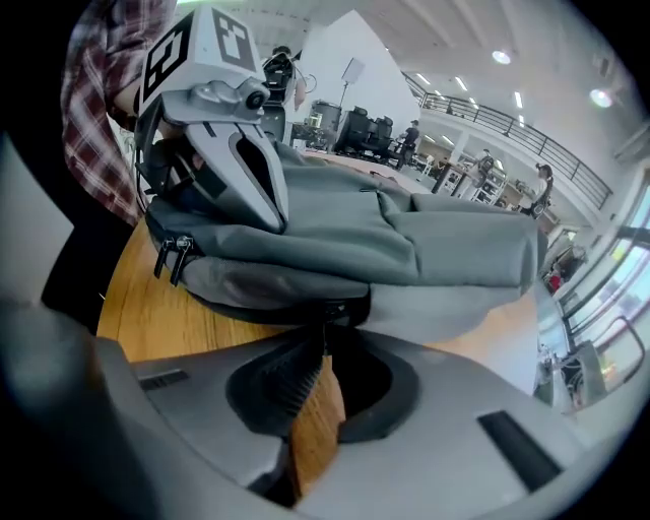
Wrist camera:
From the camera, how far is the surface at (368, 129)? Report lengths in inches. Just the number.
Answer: 105.4
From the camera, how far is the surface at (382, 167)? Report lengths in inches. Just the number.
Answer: 33.6
